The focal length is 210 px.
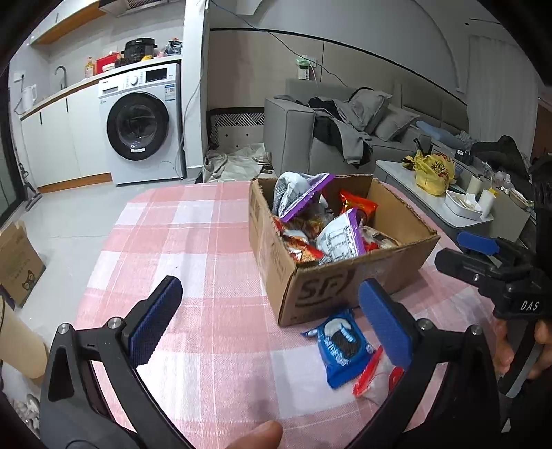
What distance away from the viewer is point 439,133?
1.784m

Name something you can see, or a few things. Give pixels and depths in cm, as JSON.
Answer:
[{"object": "pink checked tablecloth", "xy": [193, 242], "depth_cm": 32.1}, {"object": "red-and-white packet", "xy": [374, 378], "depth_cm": 14.3}, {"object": "cardboard box", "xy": [321, 290], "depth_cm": 16.8}, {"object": "blue cookie packet", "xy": [340, 349], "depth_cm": 16.1}]

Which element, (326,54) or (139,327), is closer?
(139,327)

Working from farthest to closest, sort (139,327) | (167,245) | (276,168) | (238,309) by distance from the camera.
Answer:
(276,168), (167,245), (238,309), (139,327)

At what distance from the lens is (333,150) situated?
135.2 cm

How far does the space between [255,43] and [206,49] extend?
551mm

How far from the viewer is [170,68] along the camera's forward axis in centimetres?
109.0

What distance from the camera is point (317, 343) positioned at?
192mm

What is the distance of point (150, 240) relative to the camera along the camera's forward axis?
0.315 meters

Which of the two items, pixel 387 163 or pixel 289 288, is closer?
pixel 289 288

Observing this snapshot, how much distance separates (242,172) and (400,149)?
1345 mm

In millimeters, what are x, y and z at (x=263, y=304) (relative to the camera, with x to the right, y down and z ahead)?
(-9, 104, 239)

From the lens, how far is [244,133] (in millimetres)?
2096

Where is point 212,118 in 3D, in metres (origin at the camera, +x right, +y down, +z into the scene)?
(-0.599, -1.015, 1.941)

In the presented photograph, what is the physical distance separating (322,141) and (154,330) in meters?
1.415

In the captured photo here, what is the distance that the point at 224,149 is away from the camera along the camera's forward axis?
2.085m

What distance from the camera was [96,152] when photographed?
142.0 cm

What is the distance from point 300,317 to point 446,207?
88.7cm
